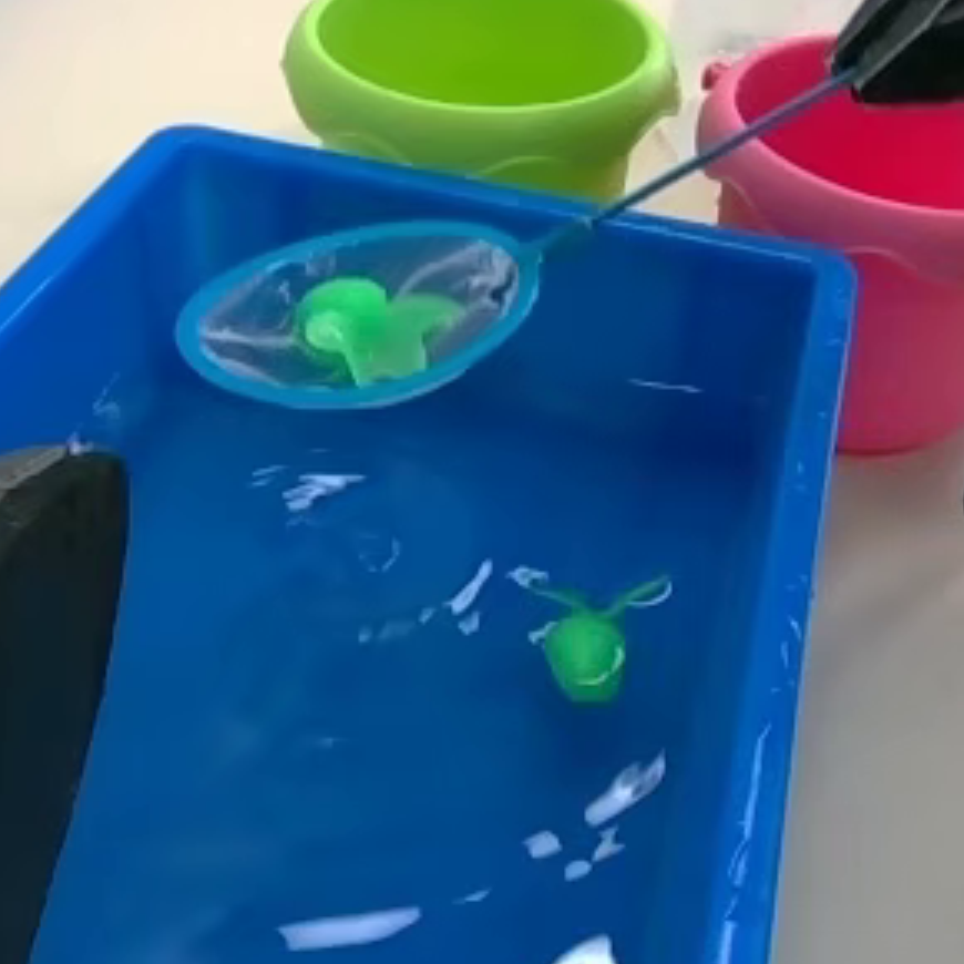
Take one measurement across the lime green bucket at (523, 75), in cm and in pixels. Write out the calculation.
Real size ≈ 10.8 cm
Endpoints: (295, 29), (673, 106)
Size in the image = sqrt((673 - 295)^2 + (106 - 29)^2) = 386 px
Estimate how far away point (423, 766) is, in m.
0.275
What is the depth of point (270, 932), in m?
0.245
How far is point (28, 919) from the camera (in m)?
0.075
